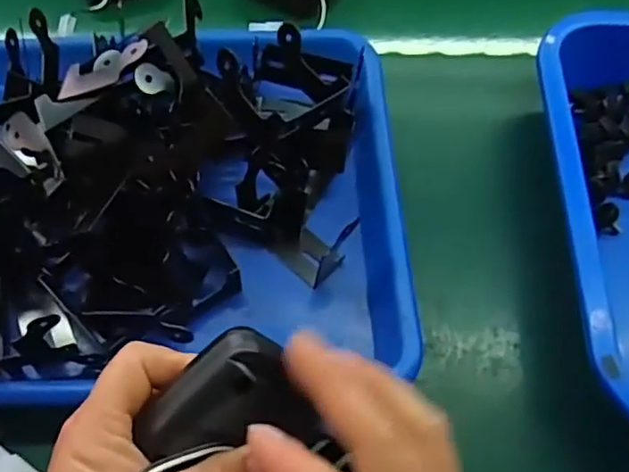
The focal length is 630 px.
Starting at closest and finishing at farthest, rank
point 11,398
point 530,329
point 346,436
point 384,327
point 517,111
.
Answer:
point 346,436 < point 11,398 < point 384,327 < point 530,329 < point 517,111

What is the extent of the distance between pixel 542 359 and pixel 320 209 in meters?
0.157

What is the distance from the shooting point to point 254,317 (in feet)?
1.138

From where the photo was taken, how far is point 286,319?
13.70 inches

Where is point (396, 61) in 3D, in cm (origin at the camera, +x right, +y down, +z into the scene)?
(5.8, -12.6, 46.8)

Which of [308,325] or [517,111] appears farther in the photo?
[517,111]

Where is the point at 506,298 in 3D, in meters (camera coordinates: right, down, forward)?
(0.118, 0.040, 0.408)

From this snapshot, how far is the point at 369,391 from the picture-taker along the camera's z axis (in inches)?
8.90

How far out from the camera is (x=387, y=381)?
23.3 centimetres

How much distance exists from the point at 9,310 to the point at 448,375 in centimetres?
24.3

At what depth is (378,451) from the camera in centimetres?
21.6

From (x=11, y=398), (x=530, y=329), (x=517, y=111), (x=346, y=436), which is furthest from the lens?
(x=517, y=111)

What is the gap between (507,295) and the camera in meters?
0.410

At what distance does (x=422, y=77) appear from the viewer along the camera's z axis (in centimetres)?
46.5

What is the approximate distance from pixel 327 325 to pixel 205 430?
0.409 ft

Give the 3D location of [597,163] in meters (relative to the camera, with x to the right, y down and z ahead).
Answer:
(0.166, -0.042, 0.399)

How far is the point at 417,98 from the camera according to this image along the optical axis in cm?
46.8

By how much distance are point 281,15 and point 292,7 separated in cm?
1.0

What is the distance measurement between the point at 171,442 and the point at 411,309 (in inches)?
5.70

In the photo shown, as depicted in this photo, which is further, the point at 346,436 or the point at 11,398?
the point at 11,398

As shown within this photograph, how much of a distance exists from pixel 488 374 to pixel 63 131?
0.257 metres

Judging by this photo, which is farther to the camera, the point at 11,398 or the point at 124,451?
the point at 11,398

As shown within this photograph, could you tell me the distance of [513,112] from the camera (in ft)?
1.455
